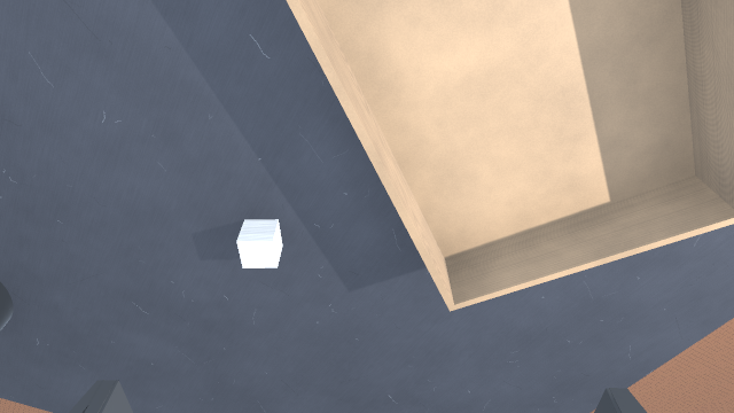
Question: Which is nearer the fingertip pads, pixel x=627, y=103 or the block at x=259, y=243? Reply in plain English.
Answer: Considering pixel x=627, y=103 and the block at x=259, y=243, the one nearest the gripper tips turns out to be the block at x=259, y=243.

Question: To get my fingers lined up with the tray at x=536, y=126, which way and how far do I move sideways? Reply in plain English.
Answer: Taken left-right from the claw, the tray at x=536, y=126 is located 98 mm to the right.

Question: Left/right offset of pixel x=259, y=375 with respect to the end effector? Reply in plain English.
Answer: Measured left/right from the fingertips, pixel x=259, y=375 sits 95 mm to the left.

